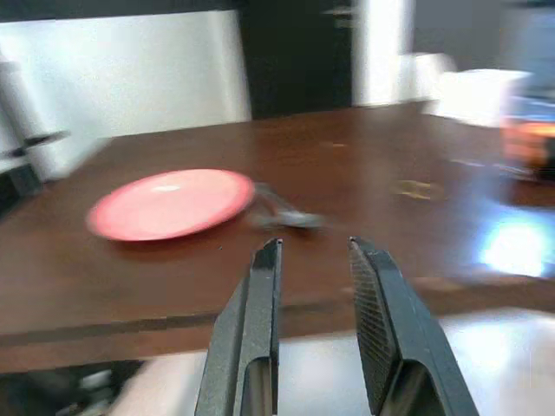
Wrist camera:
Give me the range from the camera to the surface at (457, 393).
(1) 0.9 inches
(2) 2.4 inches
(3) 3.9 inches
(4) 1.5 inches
2
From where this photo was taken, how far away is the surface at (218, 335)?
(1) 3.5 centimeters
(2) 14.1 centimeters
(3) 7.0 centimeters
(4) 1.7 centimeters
3
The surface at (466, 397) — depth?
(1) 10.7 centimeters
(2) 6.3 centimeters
2
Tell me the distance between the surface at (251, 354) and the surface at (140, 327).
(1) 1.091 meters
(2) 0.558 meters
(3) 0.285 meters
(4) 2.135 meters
3
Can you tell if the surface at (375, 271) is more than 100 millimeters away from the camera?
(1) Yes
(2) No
2
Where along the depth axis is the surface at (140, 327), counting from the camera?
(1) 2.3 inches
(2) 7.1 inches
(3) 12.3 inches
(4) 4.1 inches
3
